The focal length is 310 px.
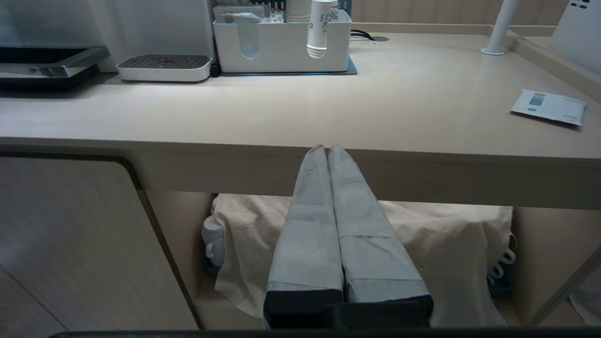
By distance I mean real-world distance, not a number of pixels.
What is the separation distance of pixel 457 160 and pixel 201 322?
2.457 ft

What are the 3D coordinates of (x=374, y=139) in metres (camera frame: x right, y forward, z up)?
(0.107, 0.443, 0.050)

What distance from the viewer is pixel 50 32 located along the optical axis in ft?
2.004

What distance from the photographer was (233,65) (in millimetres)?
640

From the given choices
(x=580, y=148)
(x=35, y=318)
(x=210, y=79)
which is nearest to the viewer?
(x=580, y=148)

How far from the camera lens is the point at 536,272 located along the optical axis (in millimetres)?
670

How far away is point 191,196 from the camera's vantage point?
2.273 ft

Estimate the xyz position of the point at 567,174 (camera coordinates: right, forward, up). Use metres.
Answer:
(0.373, 0.423, -0.002)

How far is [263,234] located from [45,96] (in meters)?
0.515

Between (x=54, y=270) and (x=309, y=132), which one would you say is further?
(x=54, y=270)

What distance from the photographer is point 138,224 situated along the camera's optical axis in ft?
1.809

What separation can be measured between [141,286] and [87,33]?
0.548 meters

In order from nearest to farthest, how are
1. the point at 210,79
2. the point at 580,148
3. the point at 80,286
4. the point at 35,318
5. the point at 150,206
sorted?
1. the point at 580,148
2. the point at 150,206
3. the point at 210,79
4. the point at 80,286
5. the point at 35,318

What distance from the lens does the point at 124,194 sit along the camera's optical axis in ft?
1.654

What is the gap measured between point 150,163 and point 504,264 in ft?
2.634

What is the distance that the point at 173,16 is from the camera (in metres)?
0.623

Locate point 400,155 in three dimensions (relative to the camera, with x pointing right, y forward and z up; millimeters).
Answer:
(137, 421, 25)

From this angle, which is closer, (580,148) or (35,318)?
(580,148)

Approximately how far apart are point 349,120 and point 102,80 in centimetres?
52.4

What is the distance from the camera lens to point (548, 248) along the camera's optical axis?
2.102 feet

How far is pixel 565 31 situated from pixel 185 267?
99.4 centimetres

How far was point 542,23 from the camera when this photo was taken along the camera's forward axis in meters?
0.913

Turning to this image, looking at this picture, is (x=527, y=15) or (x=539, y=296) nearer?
(x=539, y=296)
